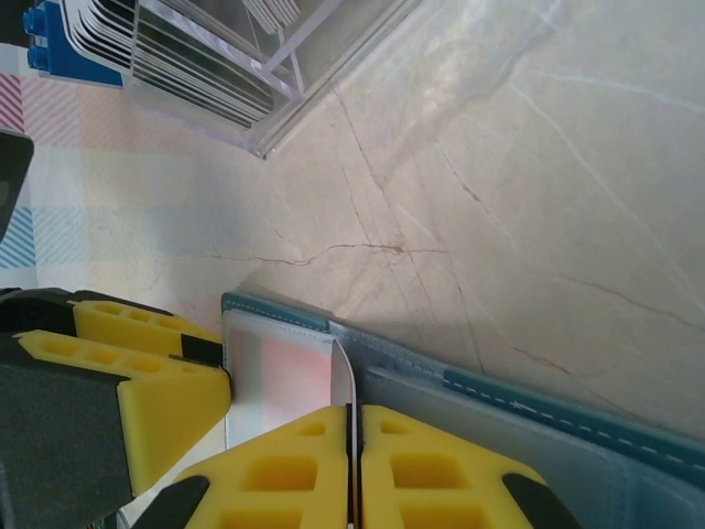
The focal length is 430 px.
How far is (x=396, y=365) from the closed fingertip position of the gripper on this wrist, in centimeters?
2.1

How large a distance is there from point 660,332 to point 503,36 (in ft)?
0.193

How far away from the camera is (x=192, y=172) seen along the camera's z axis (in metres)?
0.188

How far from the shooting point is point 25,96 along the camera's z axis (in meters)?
0.506

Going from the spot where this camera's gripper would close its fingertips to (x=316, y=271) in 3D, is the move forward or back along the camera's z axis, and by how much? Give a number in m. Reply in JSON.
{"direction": "forward", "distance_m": 0.037}

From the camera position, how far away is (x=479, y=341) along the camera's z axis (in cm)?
9.2

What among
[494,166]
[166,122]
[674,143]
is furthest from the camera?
[166,122]

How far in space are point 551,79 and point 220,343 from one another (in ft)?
0.476

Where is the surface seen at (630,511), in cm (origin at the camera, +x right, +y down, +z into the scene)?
(4.6, 4.0, 7.0)

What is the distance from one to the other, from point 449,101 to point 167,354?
13.9cm

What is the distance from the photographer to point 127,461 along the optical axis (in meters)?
0.123

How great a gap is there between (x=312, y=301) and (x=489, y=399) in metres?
0.062

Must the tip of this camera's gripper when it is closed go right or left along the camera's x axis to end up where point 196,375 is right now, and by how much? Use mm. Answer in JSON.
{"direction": "left", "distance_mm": 50}

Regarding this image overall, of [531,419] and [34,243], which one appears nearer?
[531,419]

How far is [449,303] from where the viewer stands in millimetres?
96

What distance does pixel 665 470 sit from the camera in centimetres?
6.7

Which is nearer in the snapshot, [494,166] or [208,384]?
[494,166]

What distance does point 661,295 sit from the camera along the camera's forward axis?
6.7 cm

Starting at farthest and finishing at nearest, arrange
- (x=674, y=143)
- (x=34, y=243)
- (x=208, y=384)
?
1. (x=34, y=243)
2. (x=208, y=384)
3. (x=674, y=143)

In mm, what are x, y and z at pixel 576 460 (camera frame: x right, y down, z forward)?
(40, 34, 75)

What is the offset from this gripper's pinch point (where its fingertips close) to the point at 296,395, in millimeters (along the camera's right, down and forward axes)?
(-17, 5, 41)

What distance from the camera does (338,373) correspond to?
0.393ft

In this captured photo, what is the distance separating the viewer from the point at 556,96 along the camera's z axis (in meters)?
0.075

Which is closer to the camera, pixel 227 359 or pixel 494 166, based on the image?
pixel 494 166

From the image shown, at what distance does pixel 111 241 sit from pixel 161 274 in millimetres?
93

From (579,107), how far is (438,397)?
64 mm

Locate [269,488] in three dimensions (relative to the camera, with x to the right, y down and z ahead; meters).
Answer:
(-0.013, 0.037, 0.071)
